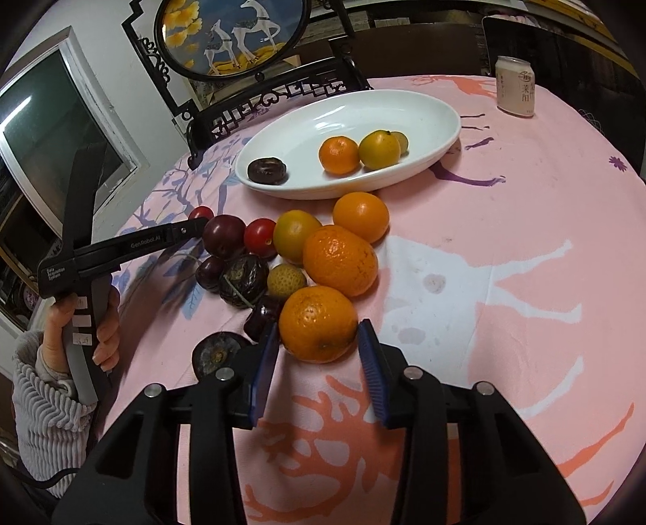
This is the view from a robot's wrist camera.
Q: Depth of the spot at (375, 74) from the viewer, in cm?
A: The spot at (375, 74) sits about 86.1 centimetres away.
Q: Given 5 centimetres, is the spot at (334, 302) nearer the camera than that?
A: no
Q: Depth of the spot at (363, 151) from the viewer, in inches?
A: That's 7.5 inches.
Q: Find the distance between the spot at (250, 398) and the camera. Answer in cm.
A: It's 6.7 centimetres away.
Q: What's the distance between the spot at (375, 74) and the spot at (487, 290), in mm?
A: Close to 1151 millimetres.
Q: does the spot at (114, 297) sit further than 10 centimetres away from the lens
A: yes
